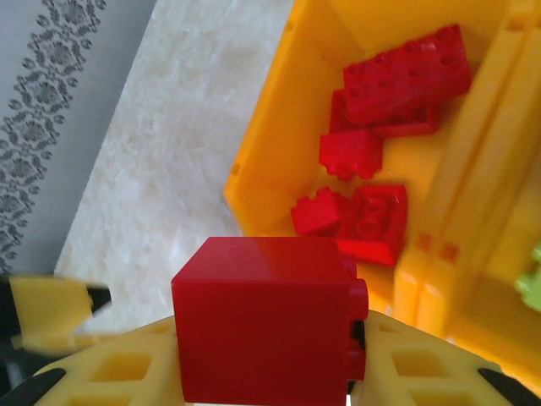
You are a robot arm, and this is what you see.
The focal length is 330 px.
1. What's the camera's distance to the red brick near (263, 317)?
The depth is 0.066 metres.
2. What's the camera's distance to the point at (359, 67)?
The depth is 0.196 metres.
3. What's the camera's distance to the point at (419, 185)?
The depth is 0.206 metres.
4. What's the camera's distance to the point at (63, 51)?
The depth is 0.469 metres.
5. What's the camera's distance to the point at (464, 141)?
The depth is 0.126 metres.
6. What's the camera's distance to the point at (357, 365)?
The depth is 0.063 metres.
